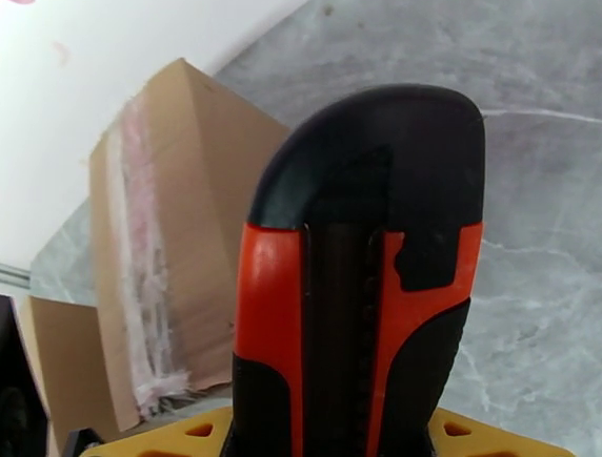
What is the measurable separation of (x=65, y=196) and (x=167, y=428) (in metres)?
0.70

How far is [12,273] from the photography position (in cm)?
77.9

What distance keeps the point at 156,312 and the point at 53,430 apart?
195 millimetres

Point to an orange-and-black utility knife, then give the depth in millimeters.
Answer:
(364, 251), 65 millimeters

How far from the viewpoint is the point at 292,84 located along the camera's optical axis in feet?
1.53

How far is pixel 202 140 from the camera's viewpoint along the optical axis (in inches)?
10.43

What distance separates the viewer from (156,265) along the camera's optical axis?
25.1 centimetres

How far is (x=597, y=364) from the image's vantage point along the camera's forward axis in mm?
240

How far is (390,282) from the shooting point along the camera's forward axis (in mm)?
64

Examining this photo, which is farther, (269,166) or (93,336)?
(93,336)

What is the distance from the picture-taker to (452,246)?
6.4 cm

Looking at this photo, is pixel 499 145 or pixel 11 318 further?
pixel 499 145

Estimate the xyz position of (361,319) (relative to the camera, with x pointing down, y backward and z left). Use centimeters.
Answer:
(1.4, -6.8, -0.9)

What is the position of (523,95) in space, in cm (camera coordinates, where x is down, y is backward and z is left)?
(-10.7, -31.6, -18.0)

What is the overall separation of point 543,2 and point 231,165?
0.31 metres

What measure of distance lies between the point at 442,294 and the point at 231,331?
0.16 metres

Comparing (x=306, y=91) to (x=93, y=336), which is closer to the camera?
(x=93, y=336)

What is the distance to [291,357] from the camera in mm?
68
